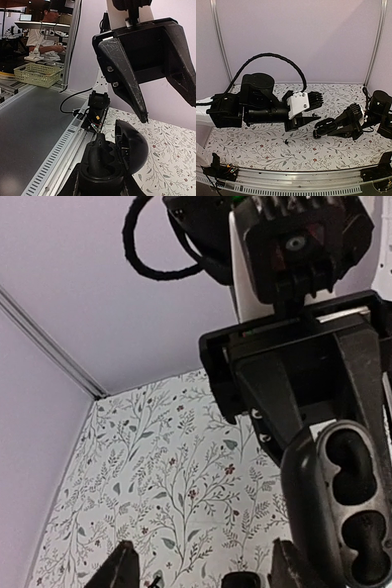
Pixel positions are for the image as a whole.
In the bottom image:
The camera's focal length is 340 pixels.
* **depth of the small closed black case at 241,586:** 38.6 centimetres
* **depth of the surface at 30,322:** 80.3 centimetres
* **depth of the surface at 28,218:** 59.0 centimetres
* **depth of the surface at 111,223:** 58.3 centimetres
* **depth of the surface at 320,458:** 11.3 centimetres
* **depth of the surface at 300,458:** 11.0 centimetres
